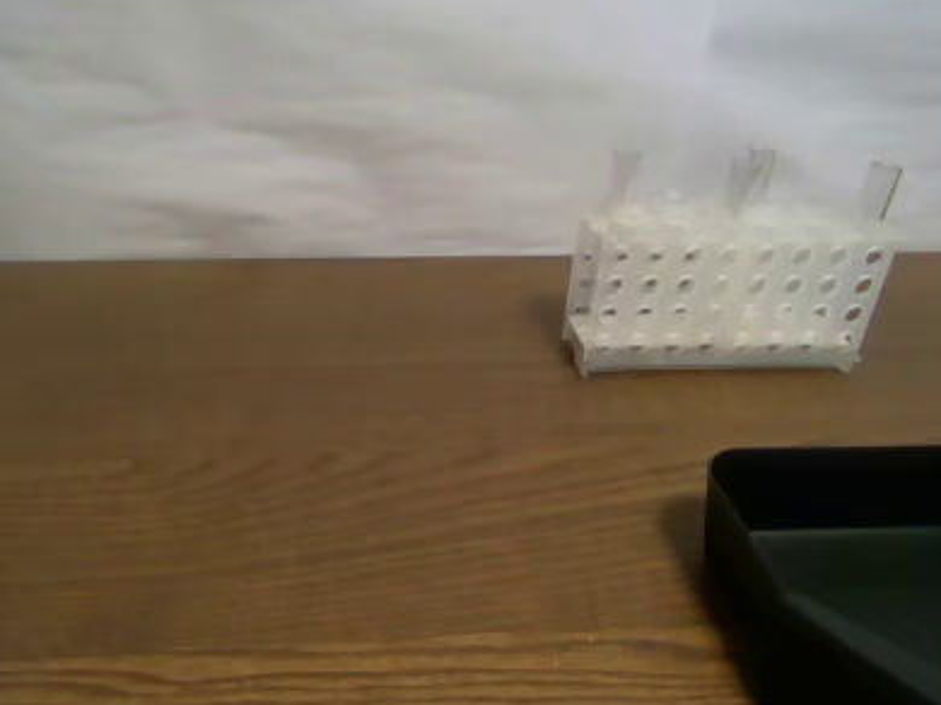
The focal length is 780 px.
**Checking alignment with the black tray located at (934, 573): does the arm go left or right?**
Right.

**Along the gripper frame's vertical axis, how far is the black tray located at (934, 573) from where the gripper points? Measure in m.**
0.162 m down.

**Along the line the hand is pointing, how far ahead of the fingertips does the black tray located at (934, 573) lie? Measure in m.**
0.197 m.

